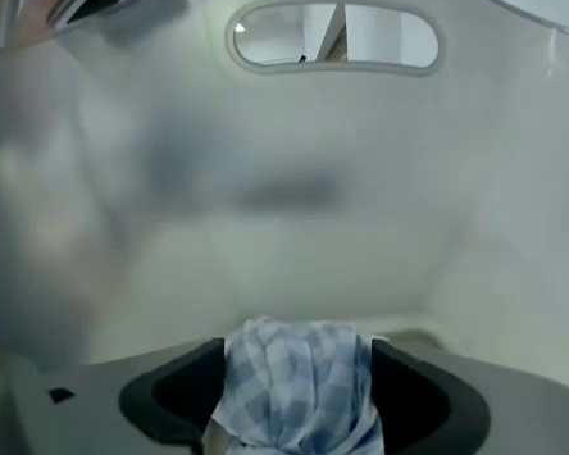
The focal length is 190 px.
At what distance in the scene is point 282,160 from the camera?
0.891ft

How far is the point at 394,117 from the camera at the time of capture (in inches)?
8.93

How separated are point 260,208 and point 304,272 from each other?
136 millimetres

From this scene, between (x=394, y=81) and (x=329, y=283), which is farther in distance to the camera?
(x=329, y=283)

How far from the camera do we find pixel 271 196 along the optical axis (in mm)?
295

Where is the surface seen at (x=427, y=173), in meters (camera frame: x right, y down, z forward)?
(0.211, -0.085, 0.246)

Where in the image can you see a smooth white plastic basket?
(551,181)

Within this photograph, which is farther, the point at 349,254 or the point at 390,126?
the point at 349,254

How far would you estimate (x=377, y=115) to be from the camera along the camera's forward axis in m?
0.230

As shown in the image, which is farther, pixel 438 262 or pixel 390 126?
pixel 438 262

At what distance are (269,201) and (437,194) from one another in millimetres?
263

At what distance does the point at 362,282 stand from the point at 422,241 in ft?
0.423

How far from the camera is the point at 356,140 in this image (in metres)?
0.248

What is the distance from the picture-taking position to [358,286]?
0.333 m

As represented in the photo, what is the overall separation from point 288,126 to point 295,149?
0.032 m

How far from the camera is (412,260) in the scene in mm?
299

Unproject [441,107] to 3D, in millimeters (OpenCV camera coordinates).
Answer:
(216, -177, 206)

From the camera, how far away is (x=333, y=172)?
10.62 inches

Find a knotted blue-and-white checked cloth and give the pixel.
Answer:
[295, 450]
